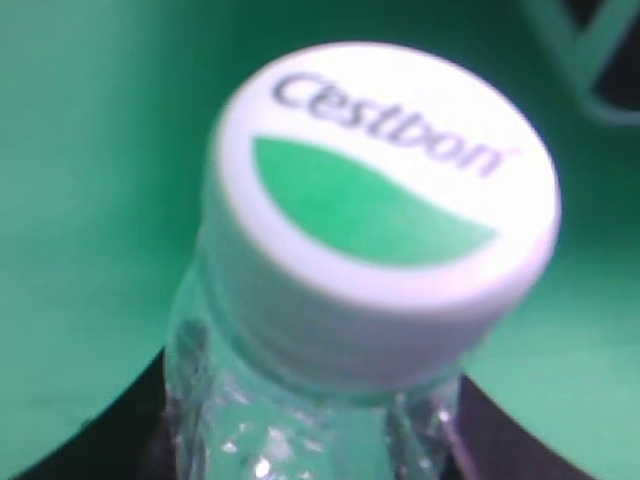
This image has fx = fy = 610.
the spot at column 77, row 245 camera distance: 31.8cm
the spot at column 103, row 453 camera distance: 7.2cm
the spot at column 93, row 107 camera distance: 37.6cm
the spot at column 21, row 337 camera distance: 28.6cm
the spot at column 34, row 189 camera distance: 33.5cm
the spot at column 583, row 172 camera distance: 39.0cm
